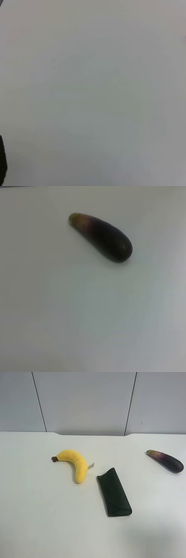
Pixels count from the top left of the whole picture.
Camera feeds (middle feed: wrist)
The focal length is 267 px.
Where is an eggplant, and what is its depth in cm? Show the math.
Location: (101, 236)
Opposite edges: (92, 245), (110, 224)
Size in pixels = √((110 - 92)² + (245 - 224)²) = 28 px
Actual size ≈ 5.1 cm
Distance = focal length · actual size / size in pixels = 267 · 5.1 / 28 = 48.6 cm
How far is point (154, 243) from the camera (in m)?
0.48
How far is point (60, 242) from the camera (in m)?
0.48
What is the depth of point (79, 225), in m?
0.47
